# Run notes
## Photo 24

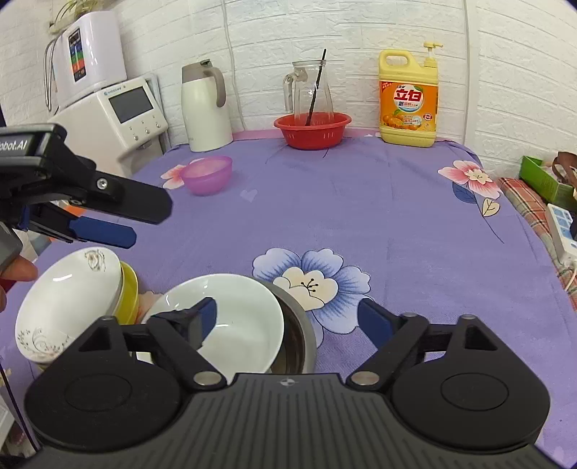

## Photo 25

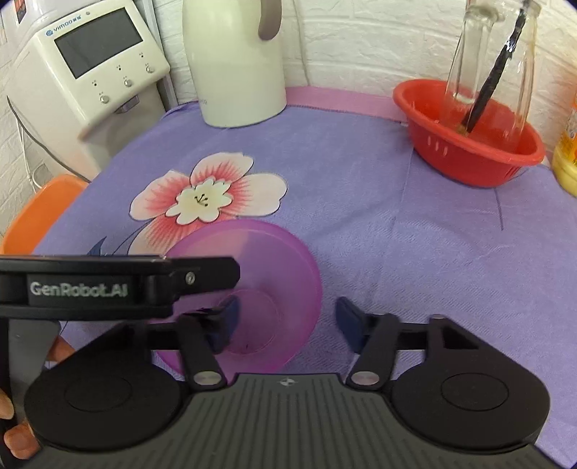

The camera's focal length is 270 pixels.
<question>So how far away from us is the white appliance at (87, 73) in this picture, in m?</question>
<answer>0.279 m</answer>
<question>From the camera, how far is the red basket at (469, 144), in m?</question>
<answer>0.178 m</answer>
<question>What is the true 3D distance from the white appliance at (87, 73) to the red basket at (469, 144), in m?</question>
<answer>0.522 m</answer>
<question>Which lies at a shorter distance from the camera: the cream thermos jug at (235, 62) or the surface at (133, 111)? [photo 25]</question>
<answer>the cream thermos jug at (235, 62)</answer>
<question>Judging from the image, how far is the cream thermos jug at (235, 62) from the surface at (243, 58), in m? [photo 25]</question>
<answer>0.011 m</answer>
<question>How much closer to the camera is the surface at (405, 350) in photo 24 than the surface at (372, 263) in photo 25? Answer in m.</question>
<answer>0.122 m</answer>
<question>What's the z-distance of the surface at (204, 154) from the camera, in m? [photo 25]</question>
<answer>0.301 m</answer>
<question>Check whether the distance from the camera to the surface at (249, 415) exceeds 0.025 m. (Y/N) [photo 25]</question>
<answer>Y</answer>
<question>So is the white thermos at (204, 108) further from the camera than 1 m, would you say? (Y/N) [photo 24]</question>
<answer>N</answer>
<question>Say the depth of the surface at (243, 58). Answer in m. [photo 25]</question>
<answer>0.272 m</answer>
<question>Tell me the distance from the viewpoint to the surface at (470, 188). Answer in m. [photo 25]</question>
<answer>0.230 m</answer>
